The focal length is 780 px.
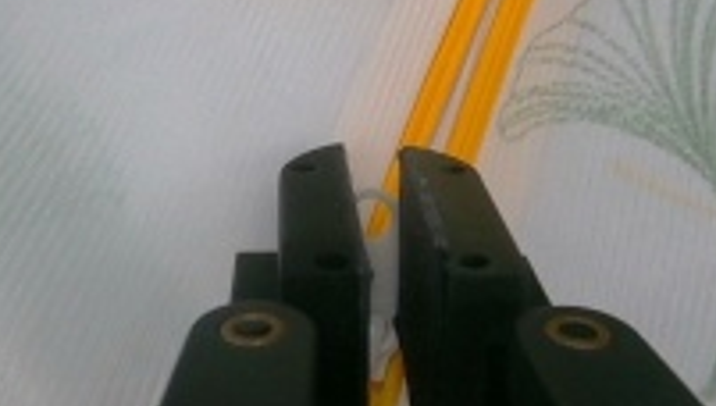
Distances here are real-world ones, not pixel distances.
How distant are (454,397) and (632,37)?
0.279 feet

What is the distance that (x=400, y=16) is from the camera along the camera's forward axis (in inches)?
5.06

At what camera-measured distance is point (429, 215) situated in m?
0.084

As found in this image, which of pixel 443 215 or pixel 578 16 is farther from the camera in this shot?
pixel 578 16

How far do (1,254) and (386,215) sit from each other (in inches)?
2.13

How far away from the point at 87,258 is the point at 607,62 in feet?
0.292

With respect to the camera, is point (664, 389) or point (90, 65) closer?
point (664, 389)

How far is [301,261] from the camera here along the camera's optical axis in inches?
2.90

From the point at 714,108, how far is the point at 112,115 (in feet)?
0.322

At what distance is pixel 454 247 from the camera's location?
0.252ft

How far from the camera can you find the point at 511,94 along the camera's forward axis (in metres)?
0.127

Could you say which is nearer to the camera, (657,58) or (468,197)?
(468,197)

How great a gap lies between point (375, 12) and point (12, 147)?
6.0cm

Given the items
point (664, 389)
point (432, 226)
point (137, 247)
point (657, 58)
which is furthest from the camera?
point (657, 58)

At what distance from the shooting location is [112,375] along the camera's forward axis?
102 millimetres

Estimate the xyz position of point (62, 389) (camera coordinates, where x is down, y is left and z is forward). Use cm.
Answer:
(2.5, 4.0, 10.1)

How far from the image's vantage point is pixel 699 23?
139 millimetres

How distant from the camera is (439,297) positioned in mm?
74

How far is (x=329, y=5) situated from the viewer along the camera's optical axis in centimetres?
12.7

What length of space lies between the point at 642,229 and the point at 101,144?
0.084 meters

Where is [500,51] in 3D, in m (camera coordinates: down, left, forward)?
(-0.025, -0.023, 0.129)

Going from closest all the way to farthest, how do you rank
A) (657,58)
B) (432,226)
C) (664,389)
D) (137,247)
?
(664,389) → (432,226) → (137,247) → (657,58)

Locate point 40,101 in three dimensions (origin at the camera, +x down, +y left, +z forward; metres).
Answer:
(-0.015, 0.048, 0.114)
